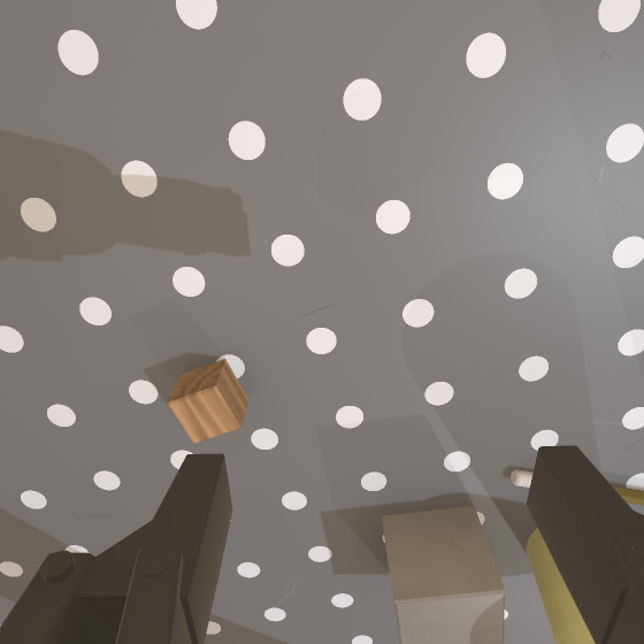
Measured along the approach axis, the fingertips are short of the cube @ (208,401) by 0.092 m.
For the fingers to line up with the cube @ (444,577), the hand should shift 0.046 m right.
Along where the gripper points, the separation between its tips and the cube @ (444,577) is 0.074 m.
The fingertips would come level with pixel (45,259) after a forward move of 0.116 m.
